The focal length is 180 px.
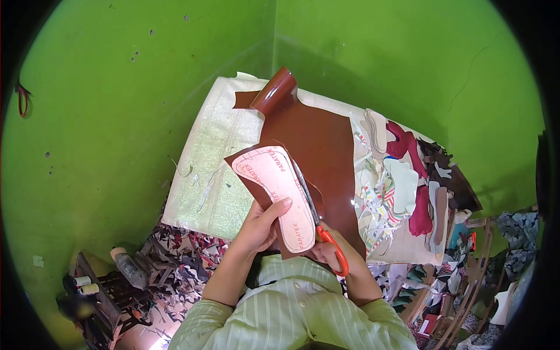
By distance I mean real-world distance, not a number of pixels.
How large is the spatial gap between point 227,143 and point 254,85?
278mm

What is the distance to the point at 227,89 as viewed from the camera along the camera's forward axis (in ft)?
2.076

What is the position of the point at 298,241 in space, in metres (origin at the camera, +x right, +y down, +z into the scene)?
(0.033, 0.092, 0.239)

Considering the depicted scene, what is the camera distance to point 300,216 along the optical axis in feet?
0.825

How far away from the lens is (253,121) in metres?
0.622

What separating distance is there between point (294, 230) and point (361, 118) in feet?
1.976

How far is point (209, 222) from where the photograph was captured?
1.713 ft

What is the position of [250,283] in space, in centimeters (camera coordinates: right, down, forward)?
(-5.7, 25.0, 36.0)

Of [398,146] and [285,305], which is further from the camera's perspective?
[398,146]

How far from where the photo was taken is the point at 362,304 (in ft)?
0.955

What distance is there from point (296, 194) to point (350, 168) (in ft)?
1.239

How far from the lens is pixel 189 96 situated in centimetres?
77.1

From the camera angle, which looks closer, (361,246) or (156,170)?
(361,246)

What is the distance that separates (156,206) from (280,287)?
43.96 inches

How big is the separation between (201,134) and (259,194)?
17.17 inches

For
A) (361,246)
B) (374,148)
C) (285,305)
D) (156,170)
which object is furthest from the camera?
(156,170)

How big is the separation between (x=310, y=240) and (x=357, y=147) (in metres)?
0.497

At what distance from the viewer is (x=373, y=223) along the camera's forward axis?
53.4 centimetres

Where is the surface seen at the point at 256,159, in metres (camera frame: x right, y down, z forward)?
(-0.026, -0.023, 0.248)

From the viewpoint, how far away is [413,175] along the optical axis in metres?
0.543

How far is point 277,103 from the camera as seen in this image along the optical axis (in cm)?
52.9

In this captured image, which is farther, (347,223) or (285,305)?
(347,223)

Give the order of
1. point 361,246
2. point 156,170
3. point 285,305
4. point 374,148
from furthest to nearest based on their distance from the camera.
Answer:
point 156,170 → point 374,148 → point 361,246 → point 285,305
